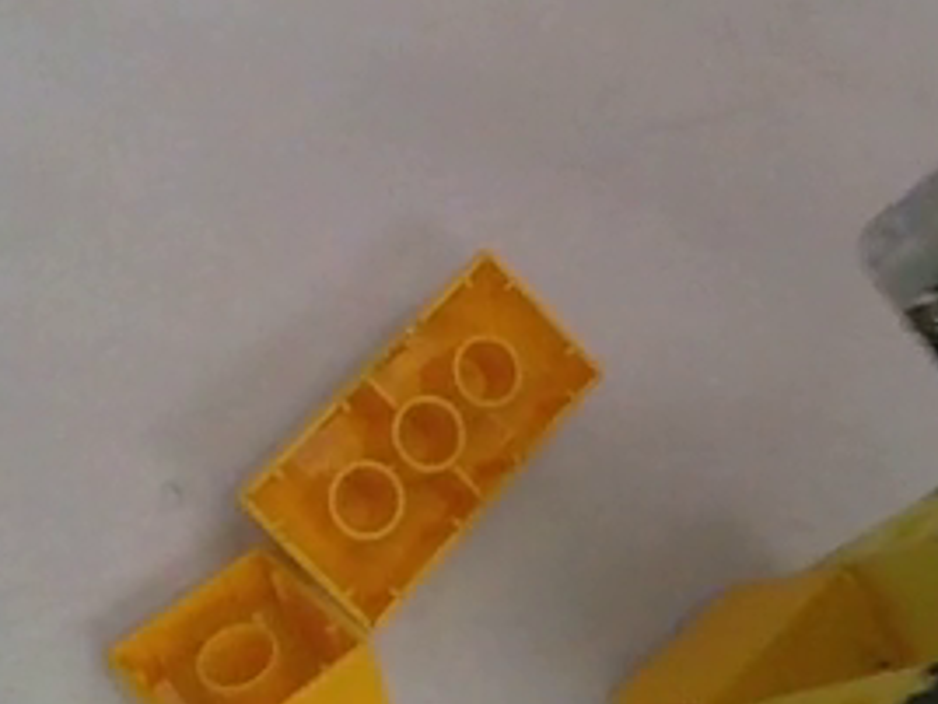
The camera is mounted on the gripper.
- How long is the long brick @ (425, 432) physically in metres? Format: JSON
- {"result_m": 0.063}
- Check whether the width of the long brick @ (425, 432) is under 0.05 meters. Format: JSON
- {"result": true}
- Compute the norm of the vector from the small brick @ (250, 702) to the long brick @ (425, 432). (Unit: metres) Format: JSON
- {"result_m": 0.054}
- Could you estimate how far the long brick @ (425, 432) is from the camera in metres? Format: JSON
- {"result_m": 0.239}
